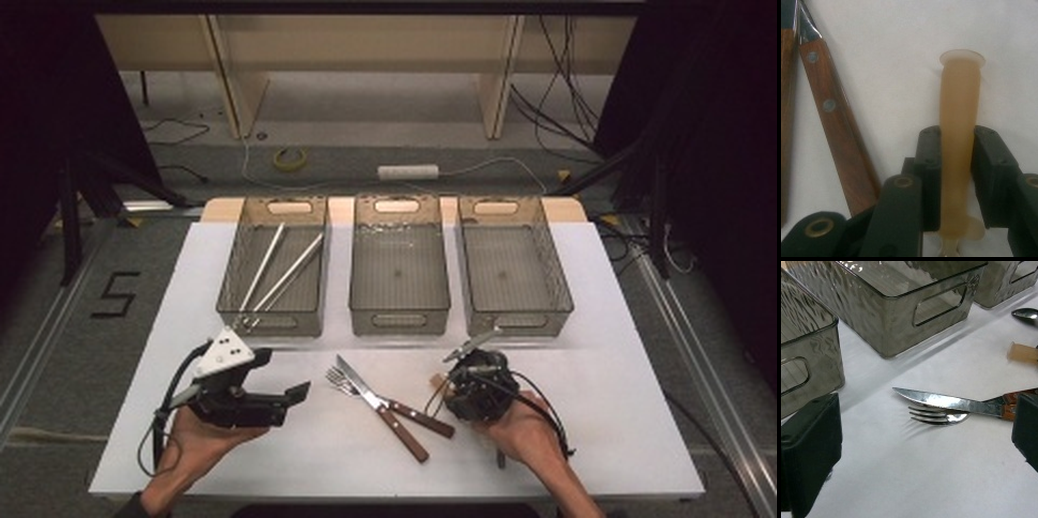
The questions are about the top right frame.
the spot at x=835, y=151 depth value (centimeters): 11.0
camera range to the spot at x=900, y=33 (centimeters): 12.5
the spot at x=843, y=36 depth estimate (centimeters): 13.0
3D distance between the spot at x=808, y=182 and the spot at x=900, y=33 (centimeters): 8.9
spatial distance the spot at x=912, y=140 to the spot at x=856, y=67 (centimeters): 4.9
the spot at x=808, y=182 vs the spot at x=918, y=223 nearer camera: spot at x=918, y=223
